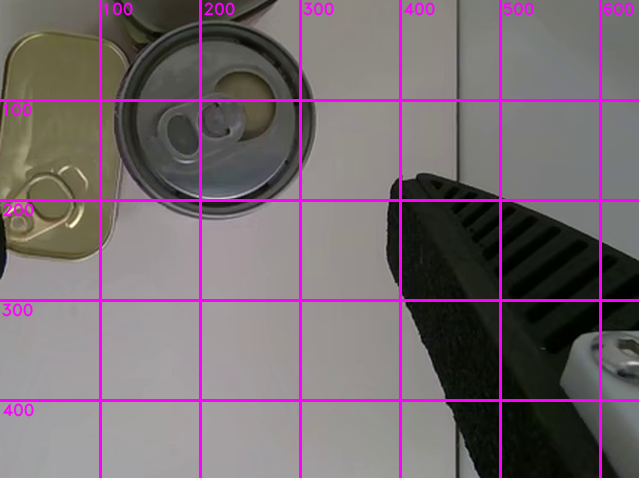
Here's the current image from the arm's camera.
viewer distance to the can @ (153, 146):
156 mm.
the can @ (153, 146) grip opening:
55 mm.
